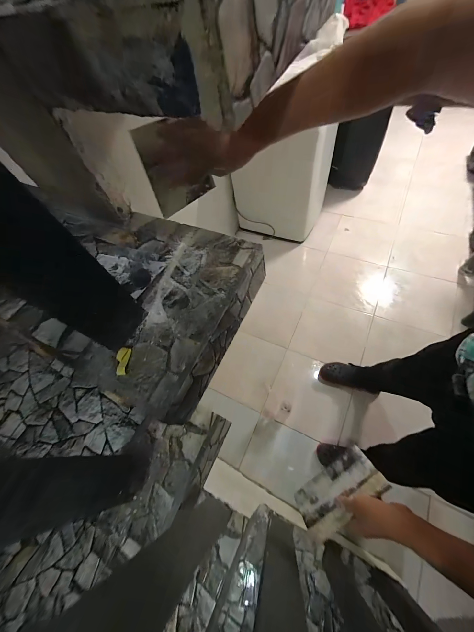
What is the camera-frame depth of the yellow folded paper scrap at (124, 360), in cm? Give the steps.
Edge pixels: (125, 347), (118, 376)
True size across the view ≈ 4.2 cm
Size in the image = √((125 − 118)² + (376 − 347)²) = 30 px
Focal length ≈ 240 px
Depth = focal length × true size / size in the image = 240 × 4.2 / 30 = 33.6 cm
